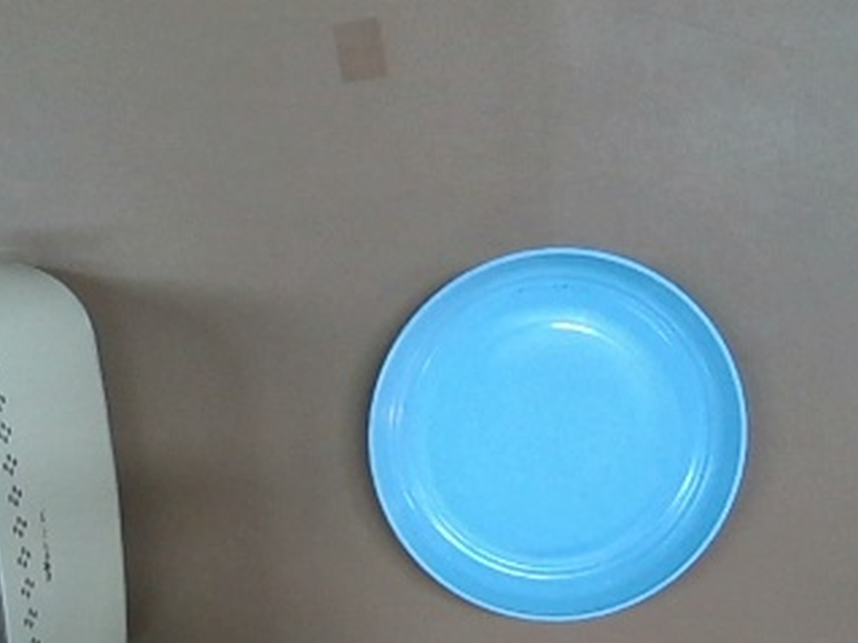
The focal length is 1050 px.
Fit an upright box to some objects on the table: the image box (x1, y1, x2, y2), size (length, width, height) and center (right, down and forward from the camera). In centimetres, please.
blue plate: [368, 248, 748, 621]; [19.7, 19.3, 1.8]; [6.9, 6.3, 56.3] cm

